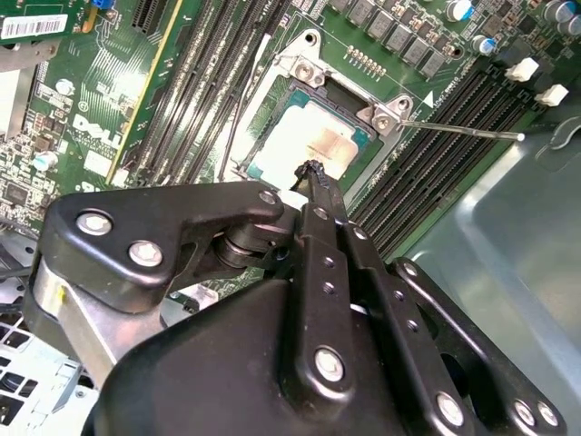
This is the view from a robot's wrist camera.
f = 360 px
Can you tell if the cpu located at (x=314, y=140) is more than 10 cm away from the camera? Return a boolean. True
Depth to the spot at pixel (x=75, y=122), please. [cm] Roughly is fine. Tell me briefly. Somewhere near 19 cm.
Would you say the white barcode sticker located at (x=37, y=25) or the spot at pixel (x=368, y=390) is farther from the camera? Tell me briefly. The white barcode sticker located at (x=37, y=25), it's more distant.
